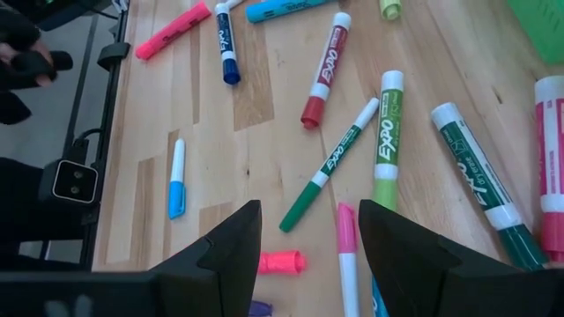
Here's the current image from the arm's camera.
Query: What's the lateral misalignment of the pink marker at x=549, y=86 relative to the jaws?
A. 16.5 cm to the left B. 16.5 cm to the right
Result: B
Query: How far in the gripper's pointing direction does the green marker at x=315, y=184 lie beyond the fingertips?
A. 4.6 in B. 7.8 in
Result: A
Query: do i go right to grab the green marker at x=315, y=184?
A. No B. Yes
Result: B
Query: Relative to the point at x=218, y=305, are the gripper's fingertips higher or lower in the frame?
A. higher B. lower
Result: A
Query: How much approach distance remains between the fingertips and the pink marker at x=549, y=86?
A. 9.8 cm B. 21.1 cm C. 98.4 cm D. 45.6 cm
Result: A
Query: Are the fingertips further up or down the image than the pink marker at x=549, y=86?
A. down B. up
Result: A
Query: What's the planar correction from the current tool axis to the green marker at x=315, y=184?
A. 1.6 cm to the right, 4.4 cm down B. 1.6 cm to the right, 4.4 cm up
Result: A
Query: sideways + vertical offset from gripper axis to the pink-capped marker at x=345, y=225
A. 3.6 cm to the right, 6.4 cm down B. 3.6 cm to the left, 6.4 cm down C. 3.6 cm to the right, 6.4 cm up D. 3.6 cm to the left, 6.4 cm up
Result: A
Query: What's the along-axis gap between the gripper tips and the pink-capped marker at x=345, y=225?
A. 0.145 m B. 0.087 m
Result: B
